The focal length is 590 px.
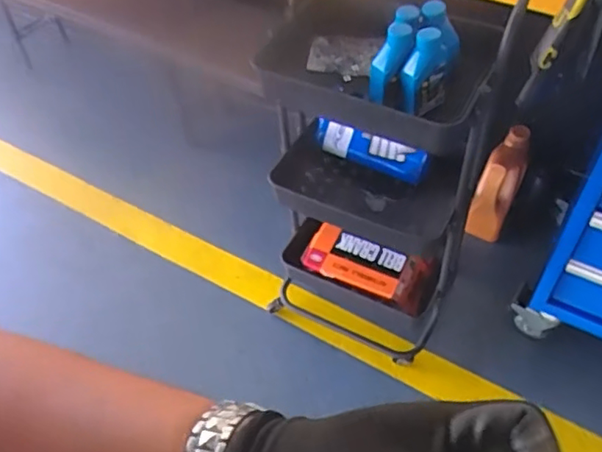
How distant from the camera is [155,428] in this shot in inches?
10.73

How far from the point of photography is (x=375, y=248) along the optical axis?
56.93 inches

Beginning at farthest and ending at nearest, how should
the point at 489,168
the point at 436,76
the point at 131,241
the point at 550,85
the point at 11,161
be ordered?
the point at 11,161 → the point at 131,241 → the point at 489,168 → the point at 550,85 → the point at 436,76

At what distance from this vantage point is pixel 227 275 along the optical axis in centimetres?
168.4

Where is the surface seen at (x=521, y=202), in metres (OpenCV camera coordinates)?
(0.617, -0.067, 1.640)

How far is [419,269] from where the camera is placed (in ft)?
4.686

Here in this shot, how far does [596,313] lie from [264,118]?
3.416 ft

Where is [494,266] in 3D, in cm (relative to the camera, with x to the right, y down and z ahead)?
(59.9, 12.7, 181.5)

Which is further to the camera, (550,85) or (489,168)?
(489,168)

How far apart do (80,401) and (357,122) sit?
0.801 meters

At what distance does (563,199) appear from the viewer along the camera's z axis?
5.231 feet

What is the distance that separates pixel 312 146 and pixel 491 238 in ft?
2.248

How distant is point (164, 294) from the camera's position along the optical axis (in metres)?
1.752

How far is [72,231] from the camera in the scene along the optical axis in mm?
1767

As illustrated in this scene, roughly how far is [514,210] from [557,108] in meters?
0.353

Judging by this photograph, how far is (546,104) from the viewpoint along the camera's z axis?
4.788 ft

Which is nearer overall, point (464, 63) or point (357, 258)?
point (464, 63)

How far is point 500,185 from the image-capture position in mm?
1549

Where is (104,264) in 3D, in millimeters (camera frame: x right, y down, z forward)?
(-589, 115, 1758)

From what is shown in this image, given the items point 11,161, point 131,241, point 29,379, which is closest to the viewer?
point 29,379

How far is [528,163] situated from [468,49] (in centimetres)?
54.9

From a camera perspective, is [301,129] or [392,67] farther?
[301,129]

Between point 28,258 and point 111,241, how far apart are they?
0.256m
